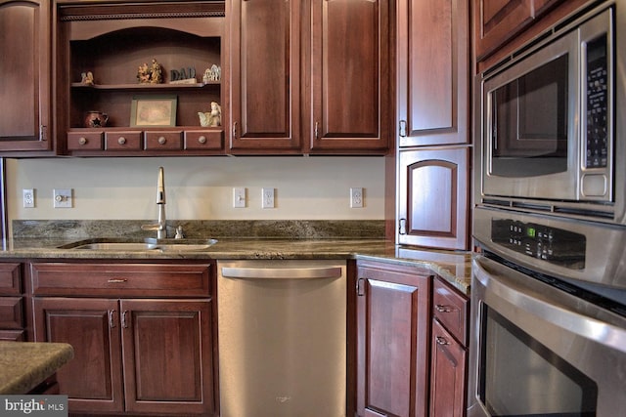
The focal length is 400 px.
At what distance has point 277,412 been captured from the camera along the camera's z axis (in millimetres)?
1884

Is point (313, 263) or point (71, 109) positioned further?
point (71, 109)

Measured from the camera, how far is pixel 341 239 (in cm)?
235

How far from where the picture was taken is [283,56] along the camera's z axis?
80.7 inches

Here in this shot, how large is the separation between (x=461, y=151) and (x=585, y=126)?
3.45 ft

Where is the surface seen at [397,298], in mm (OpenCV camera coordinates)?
(357, 380, 1696)

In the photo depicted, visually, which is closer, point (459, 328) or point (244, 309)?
point (459, 328)

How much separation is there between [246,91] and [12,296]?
1507 millimetres

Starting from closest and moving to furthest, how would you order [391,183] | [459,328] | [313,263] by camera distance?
[459,328] → [313,263] → [391,183]

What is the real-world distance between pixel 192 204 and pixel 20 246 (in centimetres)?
89

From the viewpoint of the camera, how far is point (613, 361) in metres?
0.57

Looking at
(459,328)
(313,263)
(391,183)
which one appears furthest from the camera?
(391,183)

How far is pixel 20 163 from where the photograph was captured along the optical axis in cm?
248

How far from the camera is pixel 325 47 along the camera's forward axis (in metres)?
2.04

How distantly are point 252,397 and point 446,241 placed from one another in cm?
115

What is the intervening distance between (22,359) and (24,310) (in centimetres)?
158

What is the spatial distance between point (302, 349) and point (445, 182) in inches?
39.4

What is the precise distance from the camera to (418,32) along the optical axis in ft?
5.98

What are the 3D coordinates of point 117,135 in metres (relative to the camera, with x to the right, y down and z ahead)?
(-1.03, -0.39, 2.12)

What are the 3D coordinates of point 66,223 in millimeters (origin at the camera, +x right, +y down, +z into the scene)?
(-1514, 90, 2463)

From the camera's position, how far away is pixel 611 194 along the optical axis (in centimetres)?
63

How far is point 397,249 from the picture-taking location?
1.91 meters

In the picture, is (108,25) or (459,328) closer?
(459,328)
